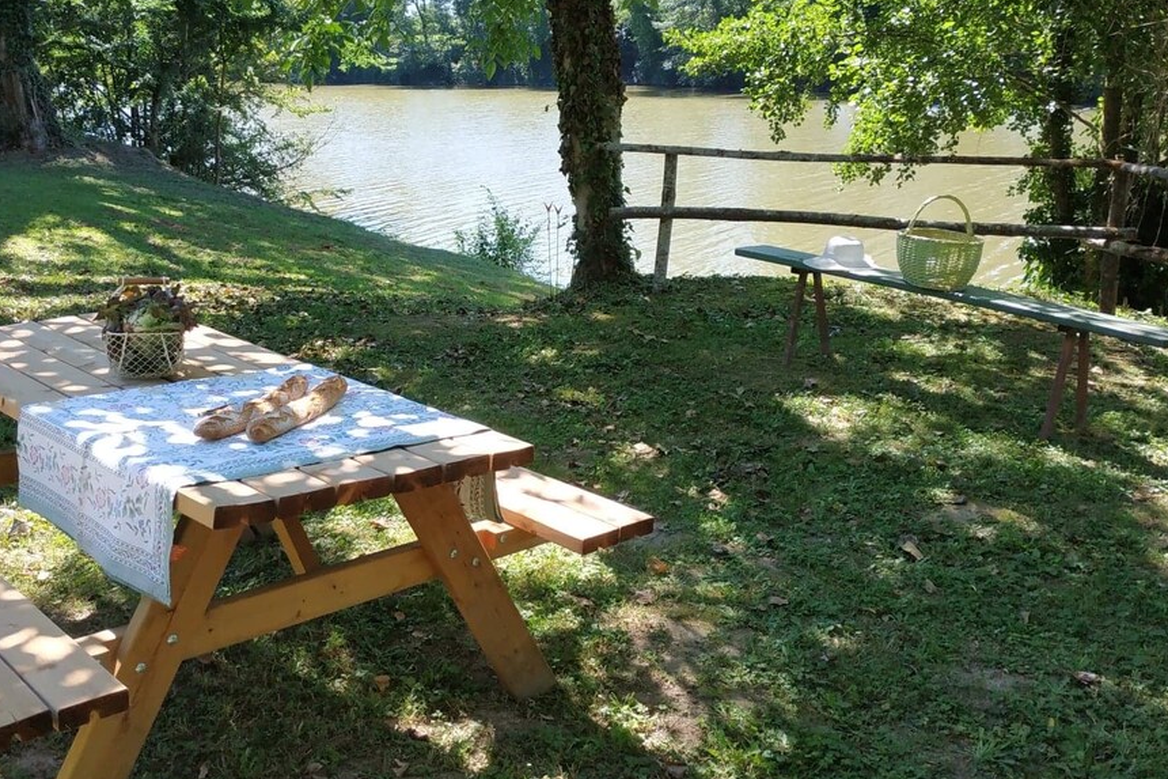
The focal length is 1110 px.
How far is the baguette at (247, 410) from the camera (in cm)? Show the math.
Edges: (194, 434), (308, 382)
True size ~ 32.4 cm
Size in the image = sqrt((308 - 194)**2 + (434 - 382)**2) = 125 px
Distance from the camera = focal length * true size / size in the image = 1110 * 32.4 / 125 = 287.7 cm
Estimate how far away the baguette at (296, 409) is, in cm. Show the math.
Edges: (248, 439), (347, 383)
True size ~ 29.9 cm
Size in the image = sqrt((347 - 248)**2 + (439 - 383)**2) = 114 px
Distance from the camera = focal length * true size / size in the image = 1110 * 29.9 / 114 = 291.1 cm
